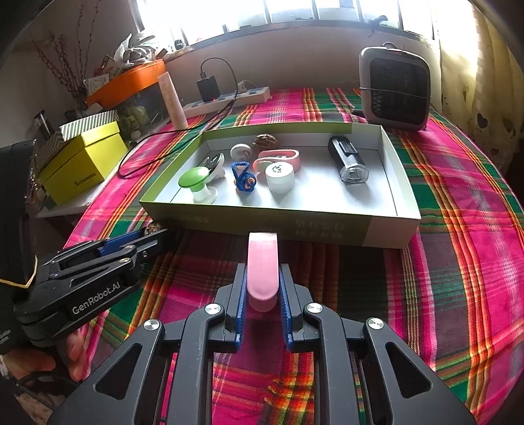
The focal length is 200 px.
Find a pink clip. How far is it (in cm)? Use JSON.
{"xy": [262, 248], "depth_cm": 11.8}
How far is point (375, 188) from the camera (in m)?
0.171
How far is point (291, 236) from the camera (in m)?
0.150
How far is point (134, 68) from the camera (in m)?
0.350
